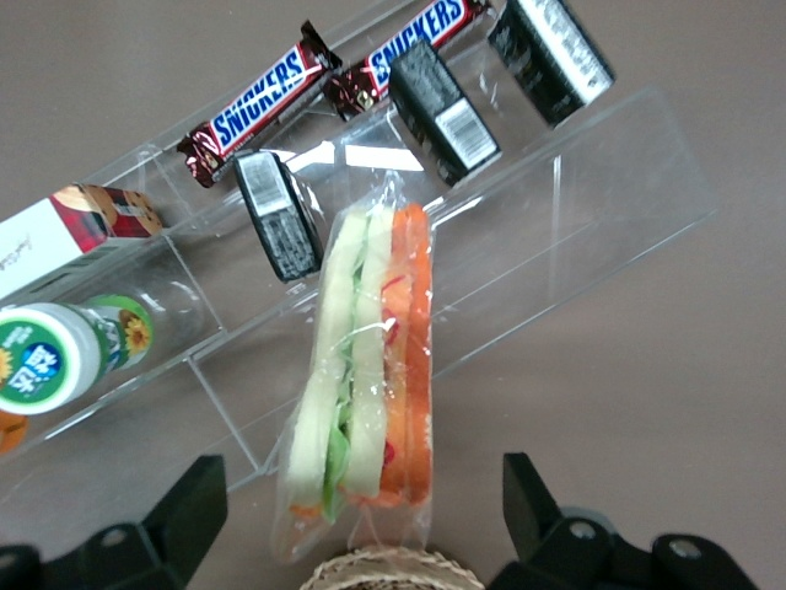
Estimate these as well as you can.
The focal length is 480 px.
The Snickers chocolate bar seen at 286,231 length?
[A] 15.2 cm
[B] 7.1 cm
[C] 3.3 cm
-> [B] 7.1 cm
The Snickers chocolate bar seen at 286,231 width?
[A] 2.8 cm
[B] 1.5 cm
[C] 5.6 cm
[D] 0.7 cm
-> [A] 2.8 cm
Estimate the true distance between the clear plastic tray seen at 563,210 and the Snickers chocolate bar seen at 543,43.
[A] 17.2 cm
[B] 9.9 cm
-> [A] 17.2 cm
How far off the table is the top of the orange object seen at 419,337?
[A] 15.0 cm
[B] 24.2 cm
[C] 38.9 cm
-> [B] 24.2 cm
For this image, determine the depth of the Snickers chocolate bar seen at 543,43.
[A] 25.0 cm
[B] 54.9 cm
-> [A] 25.0 cm
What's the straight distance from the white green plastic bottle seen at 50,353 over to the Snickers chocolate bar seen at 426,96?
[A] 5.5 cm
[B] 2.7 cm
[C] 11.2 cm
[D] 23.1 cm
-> [D] 23.1 cm
